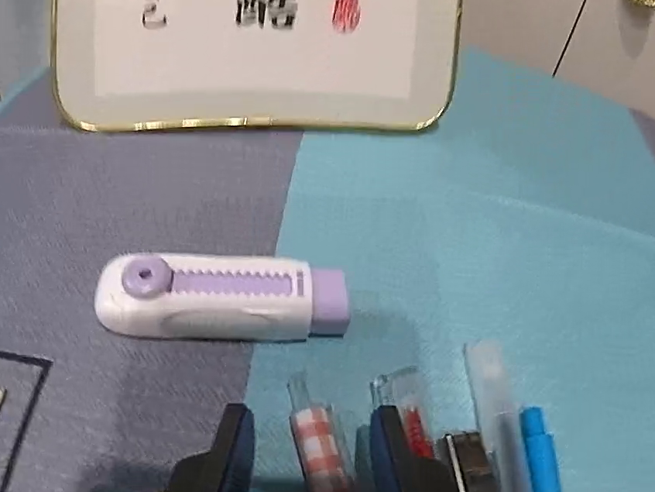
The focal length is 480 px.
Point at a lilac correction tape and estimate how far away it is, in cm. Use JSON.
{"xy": [160, 295], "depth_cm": 13.3}
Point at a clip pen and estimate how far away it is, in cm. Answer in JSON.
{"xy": [319, 452], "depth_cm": 12.0}
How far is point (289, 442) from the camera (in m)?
0.128
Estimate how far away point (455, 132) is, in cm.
23.3
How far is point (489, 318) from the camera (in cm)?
16.3
